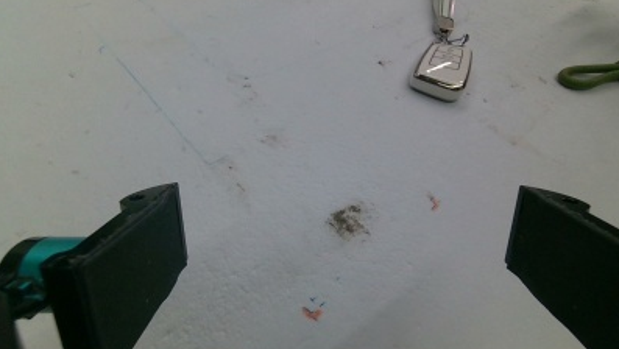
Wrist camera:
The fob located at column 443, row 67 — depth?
About 26.4 centimetres.

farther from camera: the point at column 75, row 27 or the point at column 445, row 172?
The point at column 75, row 27 is the farther one.

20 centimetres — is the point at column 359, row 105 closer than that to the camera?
No

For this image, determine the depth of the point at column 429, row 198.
The depth is 20.5 centimetres.

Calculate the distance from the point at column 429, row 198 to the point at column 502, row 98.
Roughly 13.6 centimetres in a straight line.

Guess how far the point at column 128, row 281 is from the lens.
It's roughly 6.7 centimetres from the lens.

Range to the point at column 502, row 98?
27.6 centimetres or so.

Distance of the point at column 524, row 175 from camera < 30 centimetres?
Yes

